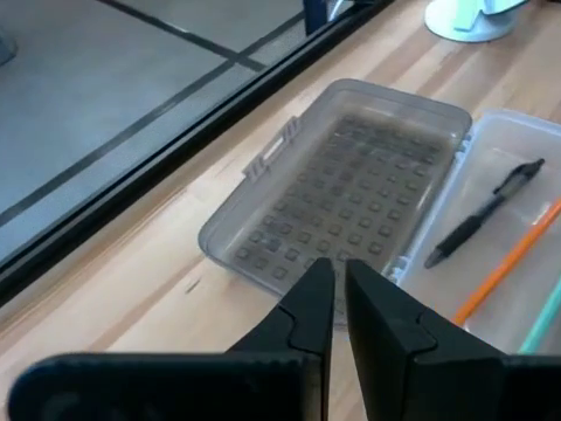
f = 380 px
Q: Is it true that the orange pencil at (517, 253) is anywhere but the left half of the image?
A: yes
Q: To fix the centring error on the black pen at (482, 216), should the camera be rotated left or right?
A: right
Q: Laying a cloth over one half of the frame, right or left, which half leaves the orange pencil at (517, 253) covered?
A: right
